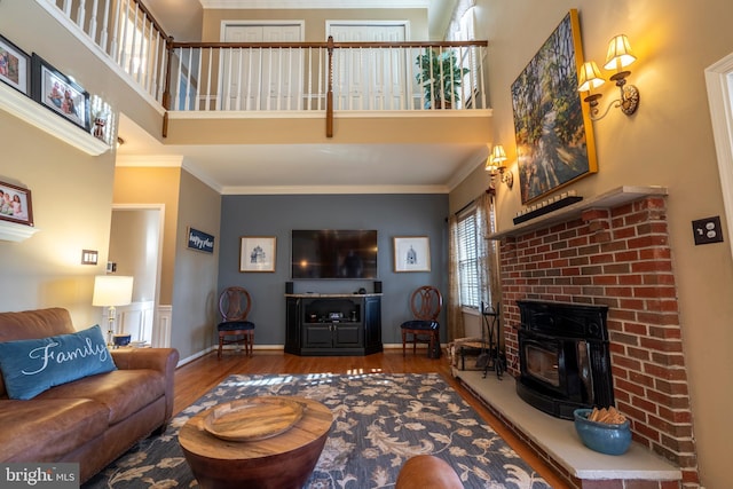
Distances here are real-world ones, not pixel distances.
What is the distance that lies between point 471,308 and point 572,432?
8.29ft

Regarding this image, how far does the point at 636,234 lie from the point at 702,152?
0.48 meters

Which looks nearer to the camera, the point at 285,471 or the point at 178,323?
the point at 285,471

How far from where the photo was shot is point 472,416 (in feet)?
8.80

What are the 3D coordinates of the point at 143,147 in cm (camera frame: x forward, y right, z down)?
(403, -270, -118)

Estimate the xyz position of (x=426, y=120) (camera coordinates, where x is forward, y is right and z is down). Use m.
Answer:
(4.01, 0.73, -1.50)

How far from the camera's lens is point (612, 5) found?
6.85 feet

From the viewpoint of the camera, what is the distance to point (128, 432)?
199 cm

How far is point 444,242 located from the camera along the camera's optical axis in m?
5.65

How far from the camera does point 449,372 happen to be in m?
3.96

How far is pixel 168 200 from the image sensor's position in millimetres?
4328

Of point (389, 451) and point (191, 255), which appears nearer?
point (389, 451)

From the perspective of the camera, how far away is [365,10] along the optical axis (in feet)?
18.8

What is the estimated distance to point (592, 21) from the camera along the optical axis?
88.7 inches

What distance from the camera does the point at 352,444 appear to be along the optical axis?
7.34ft

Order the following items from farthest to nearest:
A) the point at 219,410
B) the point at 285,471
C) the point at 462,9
1. the point at 462,9
2. the point at 219,410
3. the point at 285,471

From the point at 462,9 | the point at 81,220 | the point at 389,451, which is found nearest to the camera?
the point at 389,451

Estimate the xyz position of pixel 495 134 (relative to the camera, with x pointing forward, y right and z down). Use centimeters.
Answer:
(387, 150, -128)

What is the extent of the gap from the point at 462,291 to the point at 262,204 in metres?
3.59

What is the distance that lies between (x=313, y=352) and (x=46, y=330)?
3250mm

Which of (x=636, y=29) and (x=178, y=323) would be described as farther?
(x=178, y=323)

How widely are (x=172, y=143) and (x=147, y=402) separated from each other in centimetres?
302

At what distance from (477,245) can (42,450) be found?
4122 millimetres
